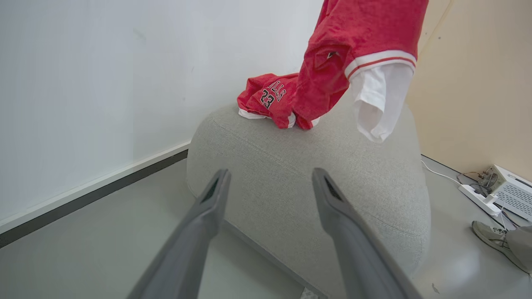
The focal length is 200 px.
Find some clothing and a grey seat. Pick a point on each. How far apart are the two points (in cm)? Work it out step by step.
Clothing: at (364, 37), depth ≈ 25.2 cm
Grey seat: at (270, 156), depth ≈ 41.1 cm
Difference in the image plane ≈ 18.9 cm
Depth difference = 41.1 − 25.2 = 15.9 cm
Total distance = √(difference in the image plane² + depth difference²) = √(18.9² + 15.9²) = 24.7 cm
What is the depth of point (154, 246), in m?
0.519
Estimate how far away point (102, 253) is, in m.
0.469
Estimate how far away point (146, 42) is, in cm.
48.1
